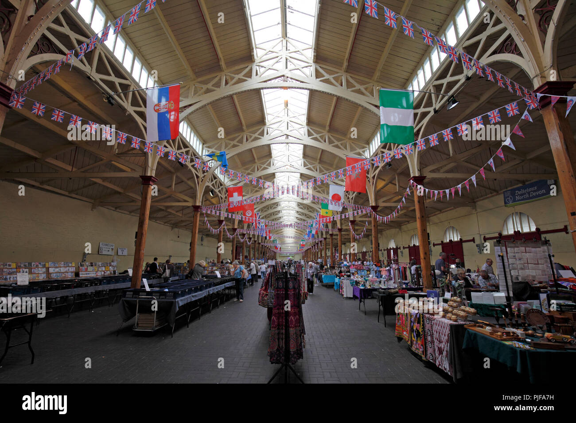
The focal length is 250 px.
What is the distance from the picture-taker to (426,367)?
4.36 metres

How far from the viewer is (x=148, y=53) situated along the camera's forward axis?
10.3 metres

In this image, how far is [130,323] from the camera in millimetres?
7477

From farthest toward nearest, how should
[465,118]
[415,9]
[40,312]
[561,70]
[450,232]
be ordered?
[450,232] > [465,118] > [415,9] > [561,70] > [40,312]

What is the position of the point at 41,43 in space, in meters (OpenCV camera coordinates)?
(-6.23, -4.25, 6.27)

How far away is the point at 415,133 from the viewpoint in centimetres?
1112

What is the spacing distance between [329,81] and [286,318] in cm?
1307

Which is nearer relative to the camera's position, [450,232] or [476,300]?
[476,300]

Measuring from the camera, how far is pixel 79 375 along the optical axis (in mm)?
3943

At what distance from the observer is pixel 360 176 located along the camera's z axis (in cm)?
1322

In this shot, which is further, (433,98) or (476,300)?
(433,98)

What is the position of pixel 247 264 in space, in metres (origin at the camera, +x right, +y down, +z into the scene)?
(-4.58, 5.98, 28.05)

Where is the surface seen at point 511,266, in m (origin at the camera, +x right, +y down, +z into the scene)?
(4.61, 1.14, 5.12)

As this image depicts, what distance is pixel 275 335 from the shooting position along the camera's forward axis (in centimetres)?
395

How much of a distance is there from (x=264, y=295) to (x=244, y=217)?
14.8 m

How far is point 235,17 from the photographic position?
10.6 metres

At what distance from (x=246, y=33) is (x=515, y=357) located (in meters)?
14.1

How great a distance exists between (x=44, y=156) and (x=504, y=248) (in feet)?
54.4

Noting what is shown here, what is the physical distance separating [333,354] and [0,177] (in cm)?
1497

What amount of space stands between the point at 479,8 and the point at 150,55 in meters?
11.9

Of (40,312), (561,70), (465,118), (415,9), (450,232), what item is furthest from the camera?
(450,232)

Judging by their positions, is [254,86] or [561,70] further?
[254,86]

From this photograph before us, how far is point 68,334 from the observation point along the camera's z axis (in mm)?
6262
